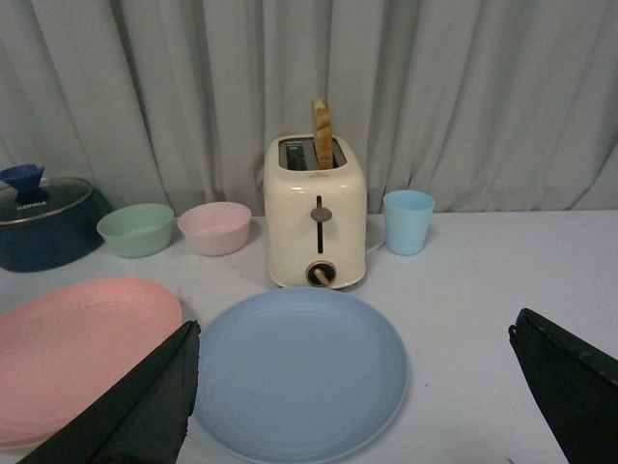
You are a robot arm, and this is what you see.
- what is distance between the point at [537, 243] and the point at [516, 170]
Use cm.
- ~13.2 cm
- Depth to the point at [516, 170], please. Use cm.
- ~67.1 cm
- How far is it from the point at [397, 378] over to the point at [56, 47] in cm?
- ~62.4 cm
- The point at [397, 378] is it farther from camera than the point at [531, 113]? (Y/N)
- N
- How much distance lies between the point at [531, 113] and the point at [374, 360], point to point in cm?
- ~47.7 cm
- From the camera's viewpoint, is the point at [56, 47] closer in than the point at [537, 243]? (Y/N)
- Y
- Less than 100 cm from the camera: is that where the point at [374, 360] is? (Y/N)
- Y
- what depth is the point at [503, 139] at
Use cm.
- ~63.5 cm
